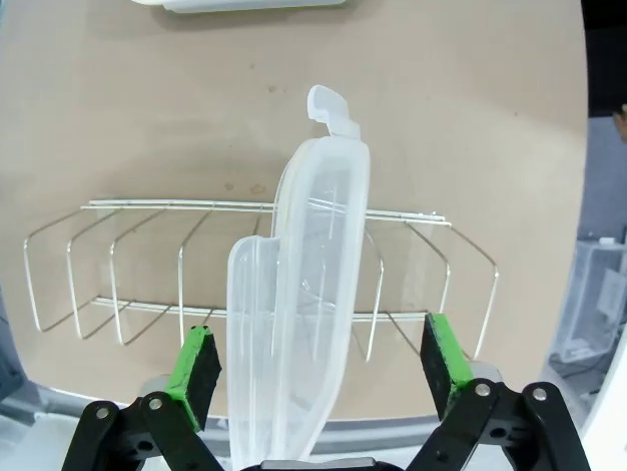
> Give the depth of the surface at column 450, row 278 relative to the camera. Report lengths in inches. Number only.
12.1
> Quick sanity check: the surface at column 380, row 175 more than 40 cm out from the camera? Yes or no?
No.
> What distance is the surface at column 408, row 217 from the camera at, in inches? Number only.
11.4
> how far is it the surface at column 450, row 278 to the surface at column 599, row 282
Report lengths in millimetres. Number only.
1532
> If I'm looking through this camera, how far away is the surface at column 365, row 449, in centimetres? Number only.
132.9
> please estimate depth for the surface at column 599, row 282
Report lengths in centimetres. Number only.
127.8
